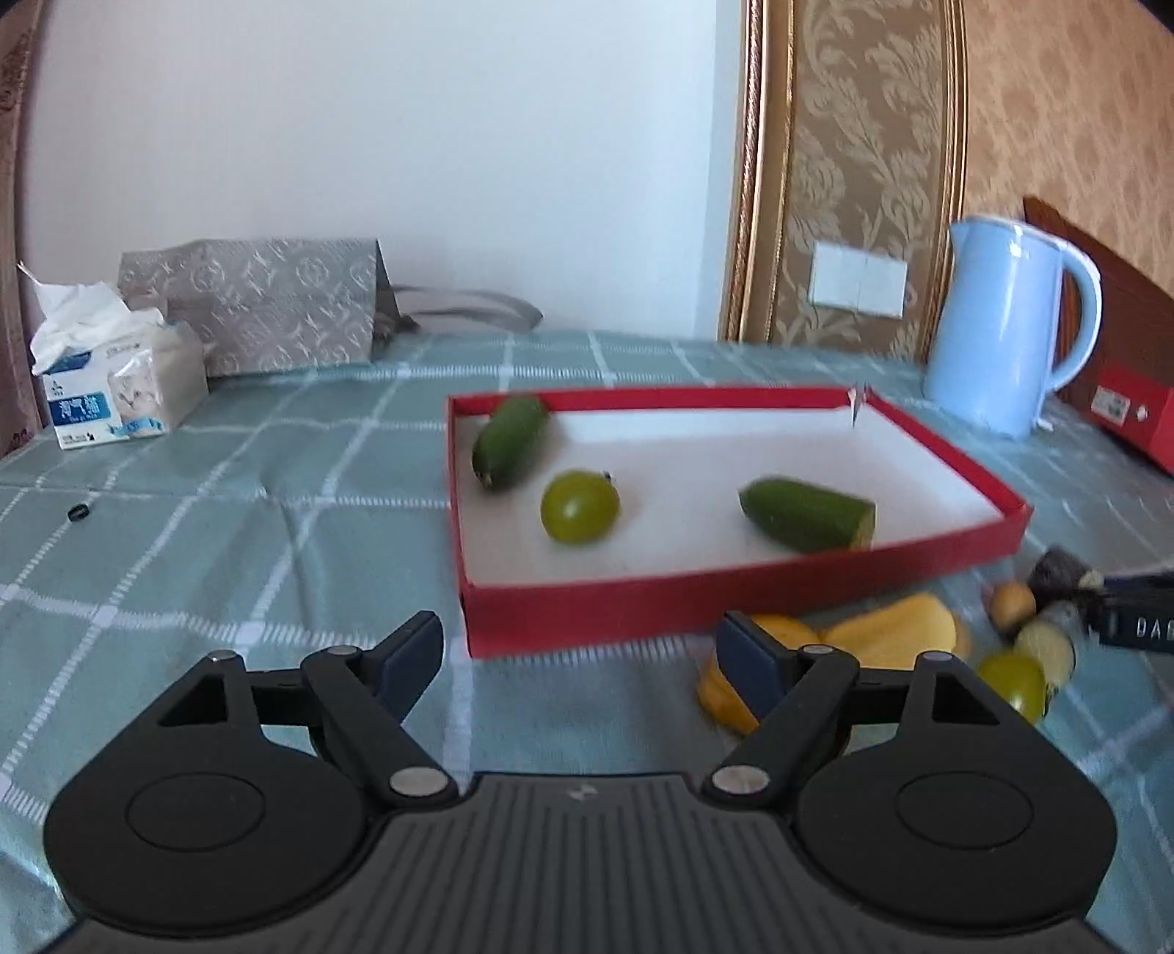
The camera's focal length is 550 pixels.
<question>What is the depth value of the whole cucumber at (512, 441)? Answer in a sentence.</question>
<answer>The distance between the lens and the whole cucumber at (512, 441) is 11.4 in.</answer>
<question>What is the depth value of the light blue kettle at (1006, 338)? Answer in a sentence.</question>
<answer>The distance between the lens and the light blue kettle at (1006, 338) is 17.3 in.</answer>
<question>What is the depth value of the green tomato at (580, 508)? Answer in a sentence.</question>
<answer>The distance between the lens and the green tomato at (580, 508) is 9.3 in.</answer>
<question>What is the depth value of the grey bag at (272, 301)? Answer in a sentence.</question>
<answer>The distance between the lens and the grey bag at (272, 301) is 17.0 in.</answer>
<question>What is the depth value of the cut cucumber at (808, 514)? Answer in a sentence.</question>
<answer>The distance between the lens and the cut cucumber at (808, 514) is 9.5 in.</answer>
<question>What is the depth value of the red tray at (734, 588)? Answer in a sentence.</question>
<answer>The distance between the lens and the red tray at (734, 588) is 7.6 in.</answer>
